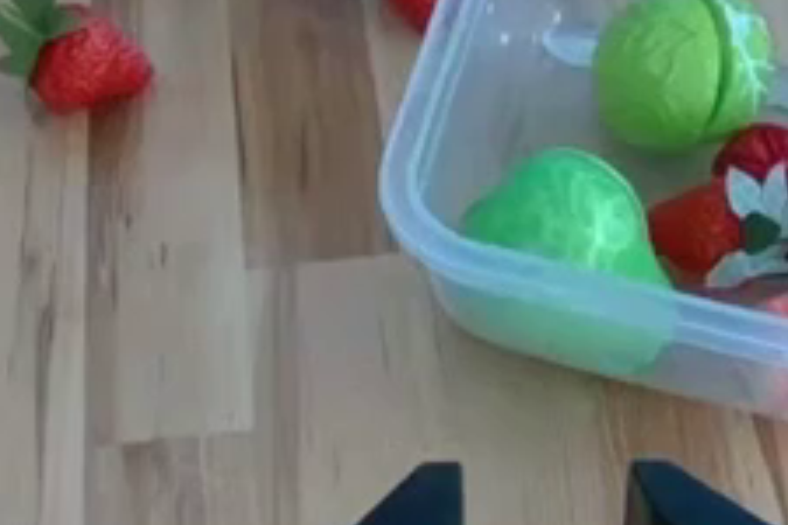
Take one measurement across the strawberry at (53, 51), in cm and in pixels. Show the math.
Actual span ≈ 2.8 cm
Edges: (29, 82), (89, 8)
Span in the image = √((89 − 29)² + (82 − 8)²) = 95 px
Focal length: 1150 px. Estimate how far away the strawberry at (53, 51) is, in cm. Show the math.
Depth = focal length × actual span / span in the image = 1150 × 2.8 / 95 = 33.9 cm
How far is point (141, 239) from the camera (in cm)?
31.6
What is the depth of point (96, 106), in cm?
33.6
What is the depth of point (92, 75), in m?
0.329
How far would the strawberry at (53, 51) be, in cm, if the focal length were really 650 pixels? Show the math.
Depth = focal length × actual span / span in the image = 650 × 2.8 / 95 = 19.2 cm
